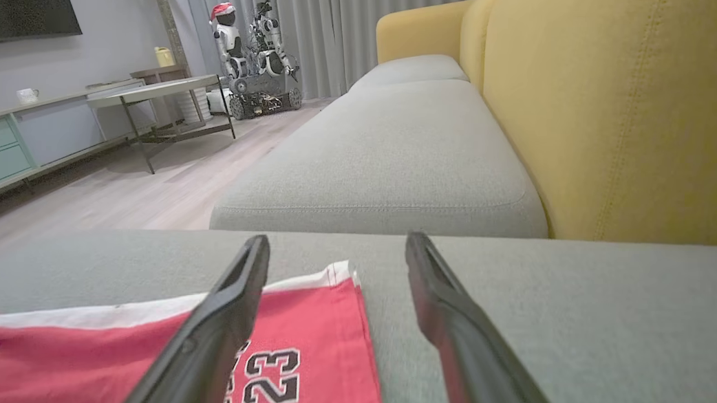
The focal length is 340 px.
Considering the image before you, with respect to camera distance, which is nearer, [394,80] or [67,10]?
[394,80]

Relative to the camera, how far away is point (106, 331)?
0.206m

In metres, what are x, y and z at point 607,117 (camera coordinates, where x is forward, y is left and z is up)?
(0.389, -0.271, 0.092)

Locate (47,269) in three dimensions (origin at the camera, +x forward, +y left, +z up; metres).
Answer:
(0.366, 0.371, -0.081)

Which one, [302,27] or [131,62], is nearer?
[131,62]

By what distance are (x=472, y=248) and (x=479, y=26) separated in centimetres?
134.6

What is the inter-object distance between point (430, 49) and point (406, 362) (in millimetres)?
2658

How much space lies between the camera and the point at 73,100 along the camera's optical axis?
2.000m

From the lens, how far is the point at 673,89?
0.336 meters

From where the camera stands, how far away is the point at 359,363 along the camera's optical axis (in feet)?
0.619

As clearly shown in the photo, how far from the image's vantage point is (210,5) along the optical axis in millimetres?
3478

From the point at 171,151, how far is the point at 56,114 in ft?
2.267

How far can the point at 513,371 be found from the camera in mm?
65

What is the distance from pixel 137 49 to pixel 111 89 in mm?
741

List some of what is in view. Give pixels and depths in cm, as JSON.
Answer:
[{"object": "grey seat", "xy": [387, 162], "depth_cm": 59.2}]

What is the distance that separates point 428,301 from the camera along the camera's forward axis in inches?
3.38

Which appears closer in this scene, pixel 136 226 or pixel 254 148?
pixel 136 226

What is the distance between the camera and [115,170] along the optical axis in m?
2.116
